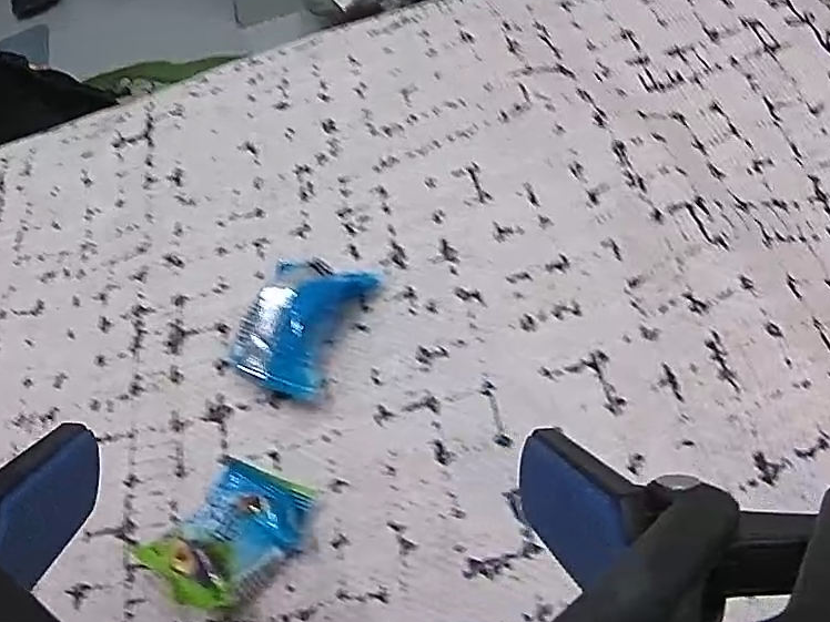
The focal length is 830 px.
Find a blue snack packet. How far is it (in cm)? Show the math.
Position in the image: (280, 340)
Opposite edges: (263, 383), (330, 270)
Size in pixels = sqrt((330 - 263)^2 + (383 - 270)^2) = 131 px
Physical size: about 5.0 cm
Distance from the camera = focal length * physical size / size in pixels = 830 * 5.0 / 131 = 31.7 cm
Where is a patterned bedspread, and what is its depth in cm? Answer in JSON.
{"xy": [680, 205], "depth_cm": 30.4}
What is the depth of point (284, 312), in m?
0.306
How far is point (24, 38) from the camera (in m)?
1.690
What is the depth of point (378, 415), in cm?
29.5
